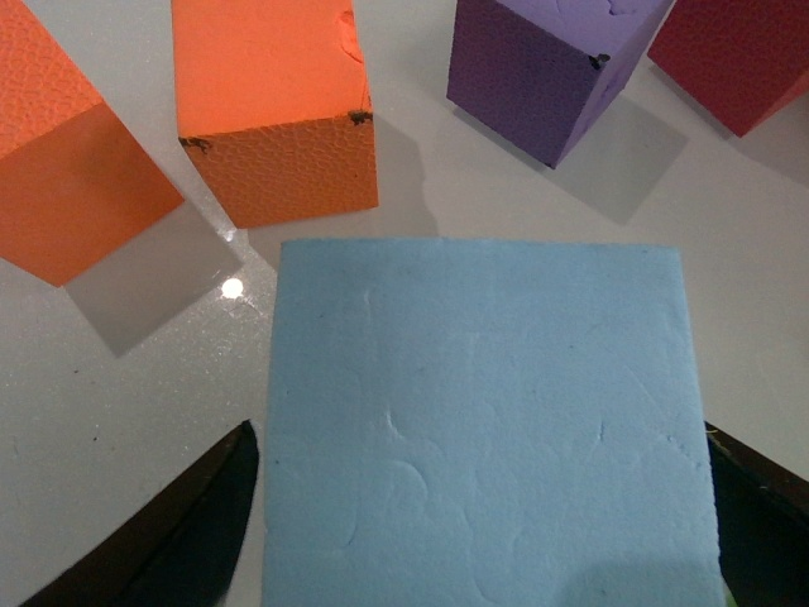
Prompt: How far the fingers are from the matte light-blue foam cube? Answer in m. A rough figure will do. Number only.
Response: 0.03

